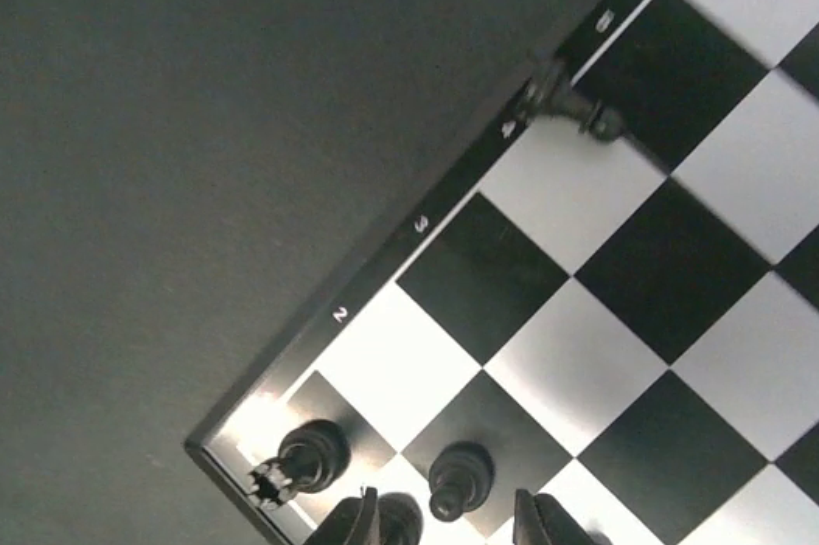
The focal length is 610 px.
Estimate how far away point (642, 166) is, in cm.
14.3
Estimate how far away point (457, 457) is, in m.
0.153
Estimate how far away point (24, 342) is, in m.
0.200
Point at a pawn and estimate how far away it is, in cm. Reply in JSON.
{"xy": [460, 475], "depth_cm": 15.0}
